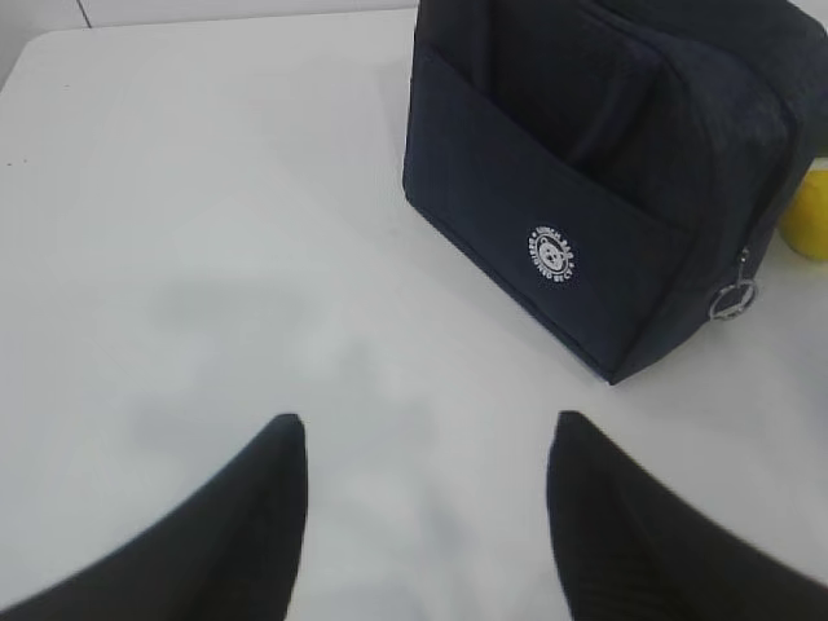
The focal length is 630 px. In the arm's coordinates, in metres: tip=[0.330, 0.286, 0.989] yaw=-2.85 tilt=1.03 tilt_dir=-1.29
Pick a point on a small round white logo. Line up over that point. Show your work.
Small round white logo: pixel (554, 250)
Spot straight below the gripper: below the image
Gap right in the image ≈ 0.078 m
Gap up in the image ≈ 0.190 m
Image right, in the arm's axes = (cos(yaw), sin(yaw)) = (cos(-2.85), sin(-2.85)) = (-0.958, -0.287)
Image up, in the arm's axes = (-sin(yaw), cos(yaw)) = (0.287, -0.958)
Move = gap right · image right + gap up · image up = 0.078 · (-0.958, -0.287) + 0.190 · (0.287, -0.958) = (-0.020, -0.204) m
Target = tip + move = (0.330, 0.286) + (-0.020, -0.204) = (0.310, 0.082) m
Distance to move = √((-0.020)² + (-0.204)²) = 0.205 m
Lined up to begin with (within 0.02 m)? 0.205 ≥ 0.02, so no
